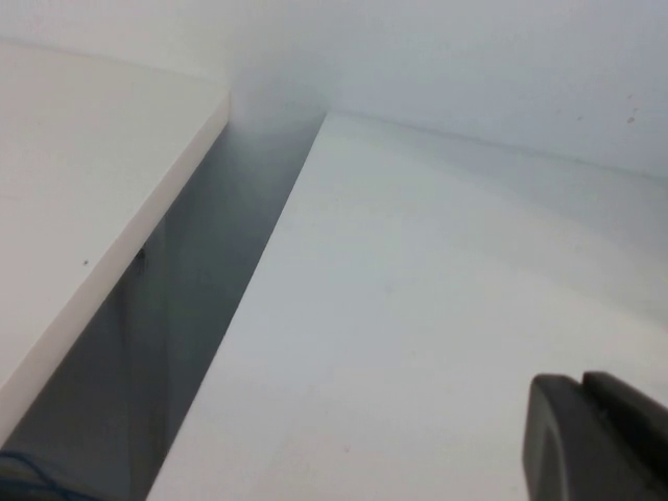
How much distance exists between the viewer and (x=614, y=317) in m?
0.419

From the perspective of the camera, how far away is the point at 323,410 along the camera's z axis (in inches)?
12.52

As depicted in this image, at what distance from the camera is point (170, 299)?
713 millimetres

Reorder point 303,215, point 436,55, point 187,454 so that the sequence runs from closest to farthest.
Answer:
point 187,454 < point 303,215 < point 436,55

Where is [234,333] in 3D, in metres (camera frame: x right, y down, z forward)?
(-0.053, 0.042, 0.352)

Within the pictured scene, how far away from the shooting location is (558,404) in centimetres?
9.7

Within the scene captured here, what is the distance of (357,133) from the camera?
1.918 feet

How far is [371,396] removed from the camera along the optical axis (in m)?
0.331

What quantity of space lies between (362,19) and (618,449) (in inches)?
20.33

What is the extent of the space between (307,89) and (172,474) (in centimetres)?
40.2

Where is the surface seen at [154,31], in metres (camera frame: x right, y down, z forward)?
(-0.159, -0.207, 0.578)

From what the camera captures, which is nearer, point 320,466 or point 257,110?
point 320,466

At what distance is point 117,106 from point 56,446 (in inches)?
20.46

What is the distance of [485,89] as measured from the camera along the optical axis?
56.5cm

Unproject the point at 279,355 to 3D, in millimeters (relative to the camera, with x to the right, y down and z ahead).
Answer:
(-28, 53, 344)

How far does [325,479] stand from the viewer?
0.287 metres

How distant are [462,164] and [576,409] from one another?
49.1cm

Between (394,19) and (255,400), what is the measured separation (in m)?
0.368

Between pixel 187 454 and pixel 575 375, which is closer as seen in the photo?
pixel 187 454

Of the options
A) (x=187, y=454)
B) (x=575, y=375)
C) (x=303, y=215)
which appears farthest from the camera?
(x=303, y=215)

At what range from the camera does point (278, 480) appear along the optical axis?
11.13 inches

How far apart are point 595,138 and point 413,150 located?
166 millimetres

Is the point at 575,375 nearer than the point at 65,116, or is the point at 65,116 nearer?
the point at 575,375
